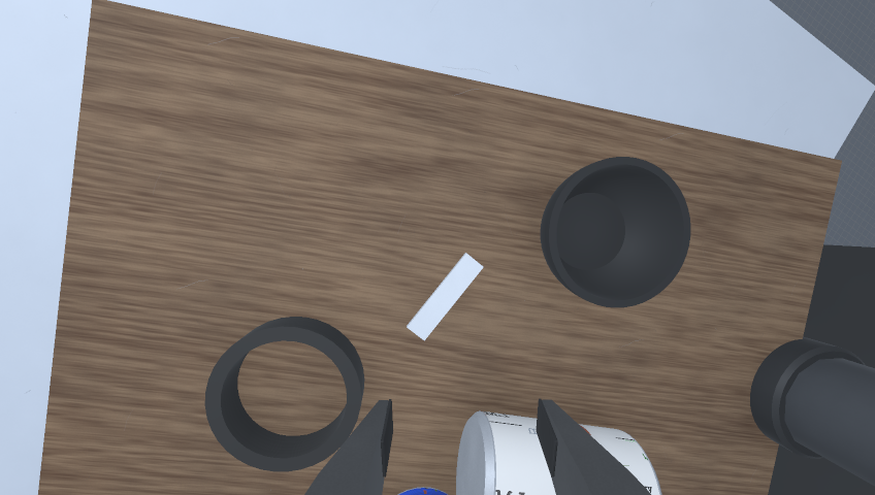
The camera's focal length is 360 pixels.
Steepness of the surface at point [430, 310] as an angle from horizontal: 0 degrees
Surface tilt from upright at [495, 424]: 6 degrees
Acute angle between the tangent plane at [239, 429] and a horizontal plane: 90 degrees
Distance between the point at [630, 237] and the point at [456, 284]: 13.2cm
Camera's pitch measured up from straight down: 8 degrees
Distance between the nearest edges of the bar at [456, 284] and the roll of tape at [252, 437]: 3.9cm
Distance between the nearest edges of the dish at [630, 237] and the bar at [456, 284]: 4.1cm
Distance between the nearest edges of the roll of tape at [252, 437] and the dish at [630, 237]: 14.1cm
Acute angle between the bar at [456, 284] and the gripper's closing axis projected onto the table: 50 degrees
